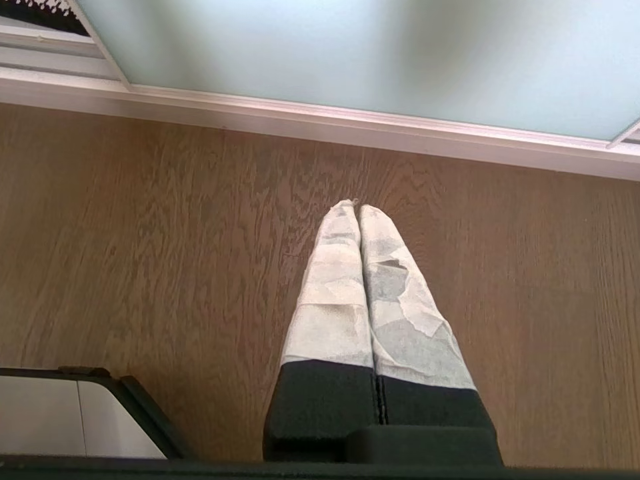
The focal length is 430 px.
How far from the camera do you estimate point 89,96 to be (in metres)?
0.764

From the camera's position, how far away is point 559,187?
2.544 feet

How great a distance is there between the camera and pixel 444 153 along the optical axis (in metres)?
0.779

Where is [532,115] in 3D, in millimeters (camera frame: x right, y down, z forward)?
(328, -193, 664)

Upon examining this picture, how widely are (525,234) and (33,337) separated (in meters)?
0.847

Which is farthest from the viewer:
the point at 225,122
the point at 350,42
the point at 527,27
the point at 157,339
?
the point at 225,122

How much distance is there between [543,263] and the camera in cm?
74.0

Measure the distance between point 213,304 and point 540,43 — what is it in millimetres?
598

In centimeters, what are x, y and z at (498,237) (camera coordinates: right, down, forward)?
(31.1, -0.5, 75.0)

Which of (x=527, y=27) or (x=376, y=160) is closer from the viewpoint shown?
(x=527, y=27)

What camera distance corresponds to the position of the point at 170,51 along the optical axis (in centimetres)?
63.8

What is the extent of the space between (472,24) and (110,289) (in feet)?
2.185

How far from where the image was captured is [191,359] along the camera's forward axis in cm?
68.6

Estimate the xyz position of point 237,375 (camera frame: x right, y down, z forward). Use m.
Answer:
(-0.132, 0.215, 0.680)

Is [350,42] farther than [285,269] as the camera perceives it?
No

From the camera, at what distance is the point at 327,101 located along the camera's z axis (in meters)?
0.704

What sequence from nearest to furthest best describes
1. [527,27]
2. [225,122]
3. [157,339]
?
[527,27], [157,339], [225,122]

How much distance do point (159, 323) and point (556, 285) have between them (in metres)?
0.669

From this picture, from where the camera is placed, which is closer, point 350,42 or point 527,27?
point 527,27

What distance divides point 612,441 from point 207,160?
0.819m

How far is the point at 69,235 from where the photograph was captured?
0.741m

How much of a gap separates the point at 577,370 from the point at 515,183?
13.06 inches

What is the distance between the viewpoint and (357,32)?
556 millimetres
